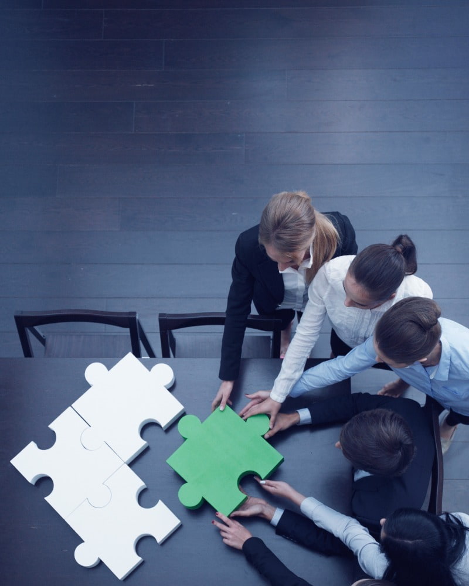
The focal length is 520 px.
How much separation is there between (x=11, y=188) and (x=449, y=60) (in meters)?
2.88

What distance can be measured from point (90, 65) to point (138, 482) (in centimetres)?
277

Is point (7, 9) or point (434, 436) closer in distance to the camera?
point (434, 436)

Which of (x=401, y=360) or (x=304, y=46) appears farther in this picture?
(x=304, y=46)

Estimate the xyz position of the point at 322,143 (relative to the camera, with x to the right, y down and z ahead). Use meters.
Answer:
(0.55, -0.93, 3.23)

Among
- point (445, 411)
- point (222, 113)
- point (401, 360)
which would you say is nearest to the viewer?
point (401, 360)

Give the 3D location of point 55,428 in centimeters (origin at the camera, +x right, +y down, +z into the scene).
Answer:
(-62, 47, 181)

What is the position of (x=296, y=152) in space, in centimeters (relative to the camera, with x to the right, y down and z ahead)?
(39, -87, 323)

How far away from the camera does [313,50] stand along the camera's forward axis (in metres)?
3.36

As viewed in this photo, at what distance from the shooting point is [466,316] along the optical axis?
2945 mm

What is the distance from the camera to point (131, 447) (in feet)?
5.85

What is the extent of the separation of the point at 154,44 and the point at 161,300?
171 centimetres

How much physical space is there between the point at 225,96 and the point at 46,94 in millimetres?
1160

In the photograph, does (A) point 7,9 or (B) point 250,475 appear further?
(A) point 7,9

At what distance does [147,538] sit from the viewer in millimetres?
1688

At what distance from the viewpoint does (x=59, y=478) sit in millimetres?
1746

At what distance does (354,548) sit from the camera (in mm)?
1622

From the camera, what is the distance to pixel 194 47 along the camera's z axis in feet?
11.1

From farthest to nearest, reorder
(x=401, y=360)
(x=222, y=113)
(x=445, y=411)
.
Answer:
(x=222, y=113) > (x=445, y=411) > (x=401, y=360)

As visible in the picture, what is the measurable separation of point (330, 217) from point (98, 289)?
1616mm

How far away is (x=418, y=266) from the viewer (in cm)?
301

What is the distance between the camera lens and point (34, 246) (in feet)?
10.3

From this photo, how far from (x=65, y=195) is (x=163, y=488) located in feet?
6.81
